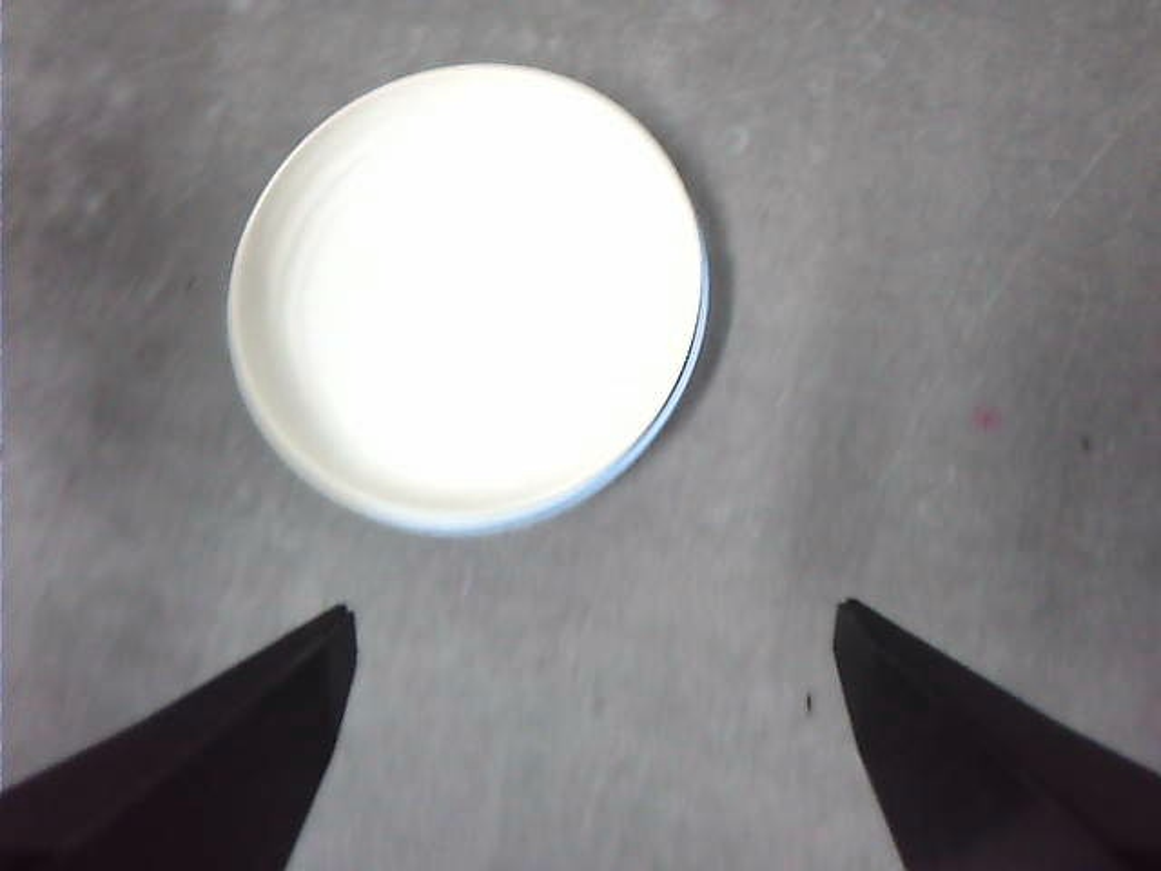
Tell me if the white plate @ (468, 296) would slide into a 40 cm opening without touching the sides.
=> yes
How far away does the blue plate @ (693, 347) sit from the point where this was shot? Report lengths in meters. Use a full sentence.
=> The z-distance from the camera to the blue plate @ (693, 347) is 0.335 m.
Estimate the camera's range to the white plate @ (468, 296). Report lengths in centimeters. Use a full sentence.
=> The distance between the lens and the white plate @ (468, 296) is 37.9 cm.
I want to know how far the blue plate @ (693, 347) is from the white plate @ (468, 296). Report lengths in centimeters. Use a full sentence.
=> The estimated distance from the white plate @ (468, 296) to the blue plate @ (693, 347) is 11.2 cm.
